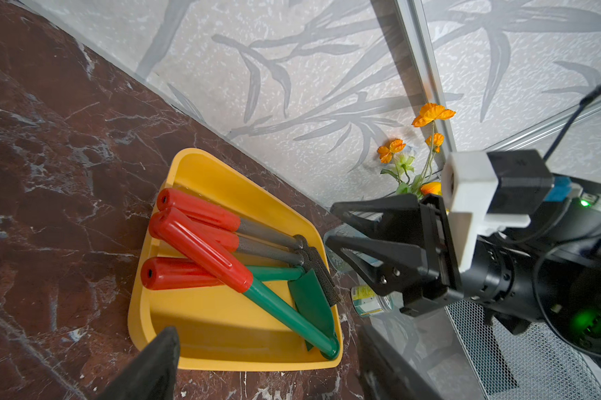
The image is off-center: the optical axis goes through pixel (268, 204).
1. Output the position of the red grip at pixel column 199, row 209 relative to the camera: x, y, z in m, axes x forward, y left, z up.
(0.254, 0.075, -0.003)
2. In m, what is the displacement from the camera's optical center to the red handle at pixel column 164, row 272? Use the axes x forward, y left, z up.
(0.193, 0.086, -0.052)
